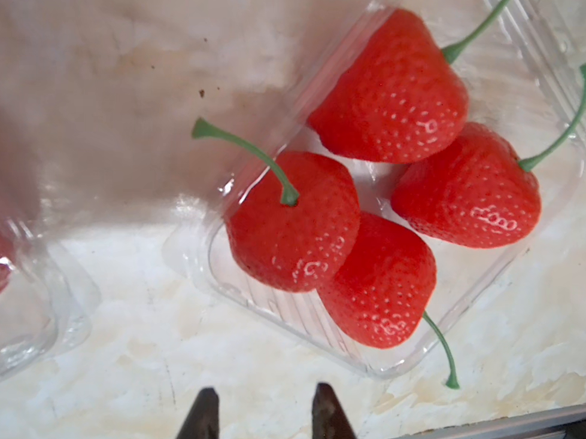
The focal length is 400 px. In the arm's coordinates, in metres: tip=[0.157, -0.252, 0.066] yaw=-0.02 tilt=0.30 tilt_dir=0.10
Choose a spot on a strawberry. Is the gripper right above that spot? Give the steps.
Strawberry: pixel (291, 232)
Going straight down, the gripper lands at: (216, 267)
Error right in the image ≈ 0.019 m
Error up in the image ≈ 0.023 m
Image right, in the arm's axes = (cos(yaw), sin(yaw)) = (cos(-0.02), sin(-0.02)) = (1.000, -0.020)
Image up, in the arm's axes = (-sin(yaw), cos(yaw)) = (0.020, 1.000)
Move = error right × image right + error up × image up = 0.019 × (1.000, -0.020) + 0.023 × (0.020, 1.000) = (0.019, 0.023) m
New position = tip + move = (0.157, -0.252) + (0.019, 0.023) = (0.176, -0.229) m
Length of the move = √(0.019² + 0.023²) = 0.030 m
Lined up (within 0.02 m)? 0.030 ≥ 0.02, so no
